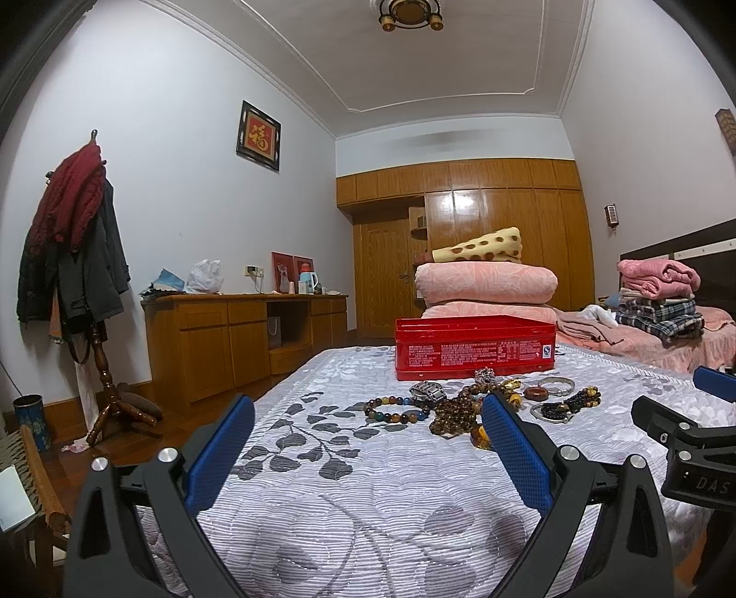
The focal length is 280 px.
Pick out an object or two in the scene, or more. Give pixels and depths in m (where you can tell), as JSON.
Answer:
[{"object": "wooden desk", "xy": [244, 330], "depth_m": 1.752}, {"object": "red tin box", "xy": [473, 347], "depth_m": 0.360}, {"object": "coat stand", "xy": [102, 368]}, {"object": "metal watch", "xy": [428, 392], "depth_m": 0.263}]

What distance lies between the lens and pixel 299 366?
88.18 inches

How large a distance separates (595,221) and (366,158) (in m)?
3.363

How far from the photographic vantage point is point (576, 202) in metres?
2.819

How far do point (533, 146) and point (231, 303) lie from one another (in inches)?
164.46

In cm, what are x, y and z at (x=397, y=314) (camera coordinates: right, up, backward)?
(43.1, -1.9, -421.5)

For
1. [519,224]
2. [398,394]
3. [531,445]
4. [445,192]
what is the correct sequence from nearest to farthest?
[531,445] < [398,394] < [519,224] < [445,192]

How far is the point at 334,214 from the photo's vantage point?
154.68 inches

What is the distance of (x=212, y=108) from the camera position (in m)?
1.716

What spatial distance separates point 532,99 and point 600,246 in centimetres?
221.4

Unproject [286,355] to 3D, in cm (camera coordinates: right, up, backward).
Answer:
(-63.3, -32.3, -210.8)

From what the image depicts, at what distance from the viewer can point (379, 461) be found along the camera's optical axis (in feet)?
0.565

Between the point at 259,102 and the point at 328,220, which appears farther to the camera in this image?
the point at 328,220

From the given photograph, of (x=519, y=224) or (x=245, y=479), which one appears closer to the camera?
(x=245, y=479)

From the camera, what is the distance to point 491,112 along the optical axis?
3079 millimetres

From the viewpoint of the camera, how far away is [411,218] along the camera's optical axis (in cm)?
382.4

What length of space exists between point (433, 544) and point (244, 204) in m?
2.727

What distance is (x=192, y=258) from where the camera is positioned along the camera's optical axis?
1.793 meters
